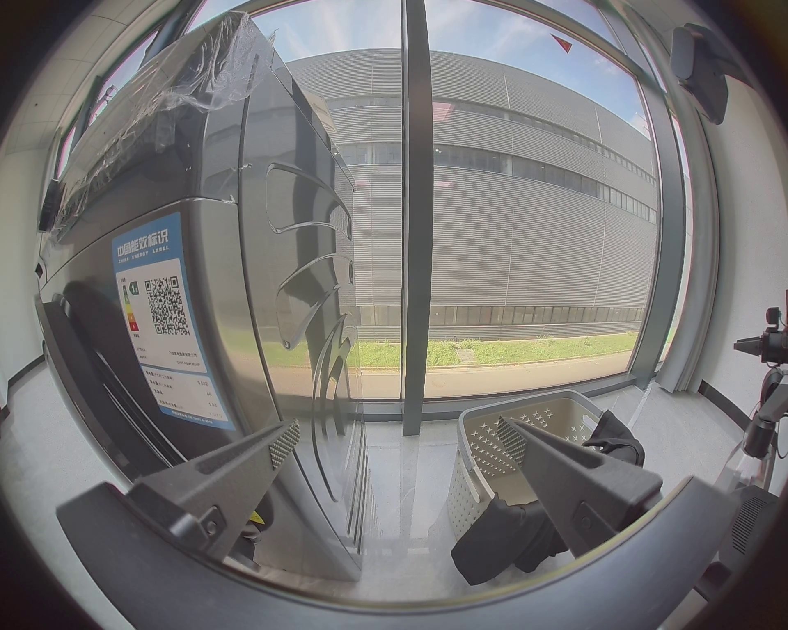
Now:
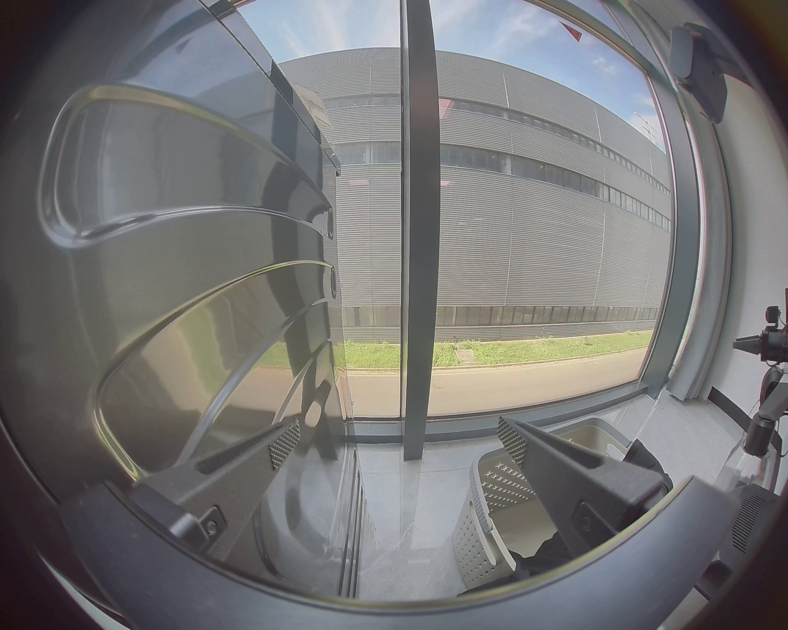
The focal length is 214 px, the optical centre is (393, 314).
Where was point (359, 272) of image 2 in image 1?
[361, 272]
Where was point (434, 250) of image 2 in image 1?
[427, 253]
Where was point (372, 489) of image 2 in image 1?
[375, 461]
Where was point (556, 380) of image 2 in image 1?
[544, 370]
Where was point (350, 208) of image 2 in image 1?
[359, 218]
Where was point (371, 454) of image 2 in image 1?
[375, 432]
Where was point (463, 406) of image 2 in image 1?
[457, 392]
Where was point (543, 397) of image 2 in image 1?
[532, 386]
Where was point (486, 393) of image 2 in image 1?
[479, 381]
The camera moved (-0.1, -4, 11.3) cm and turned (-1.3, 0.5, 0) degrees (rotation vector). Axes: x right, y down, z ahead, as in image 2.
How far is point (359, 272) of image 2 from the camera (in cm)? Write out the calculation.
In image 1: (361, 272)
Lens distortion: small
With the camera's turn undone = (361, 272) rotated by (1.3, -0.5, 0) degrees = (359, 267)
Disparity in y = 267 - 272 = -5 px, too small to triangulate
Depth: about 59.8 cm
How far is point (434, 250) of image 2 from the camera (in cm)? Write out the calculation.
In image 1: (427, 253)
Lens distortion: small
With the camera's turn undone = (427, 253) rotated by (1.3, -0.5, 0) degrees = (425, 248)
Disparity in x = 425 - 434 = -9 px, too small to triangulate
Depth: about 44.3 cm
